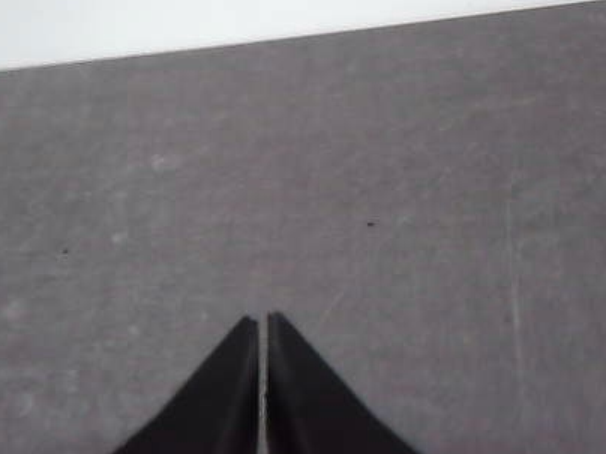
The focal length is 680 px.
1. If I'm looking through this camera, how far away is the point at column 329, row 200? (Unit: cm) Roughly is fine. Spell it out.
Fifty-one centimetres
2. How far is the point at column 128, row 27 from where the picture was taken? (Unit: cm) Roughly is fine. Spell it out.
Sixty-nine centimetres
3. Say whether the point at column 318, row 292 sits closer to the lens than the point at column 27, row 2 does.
Yep
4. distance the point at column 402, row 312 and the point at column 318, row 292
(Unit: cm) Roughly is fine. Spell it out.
Five centimetres
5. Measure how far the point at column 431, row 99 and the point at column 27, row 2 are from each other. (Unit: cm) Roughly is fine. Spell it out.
Forty-two centimetres
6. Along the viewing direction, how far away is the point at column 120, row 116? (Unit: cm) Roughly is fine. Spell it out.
Sixty-two centimetres
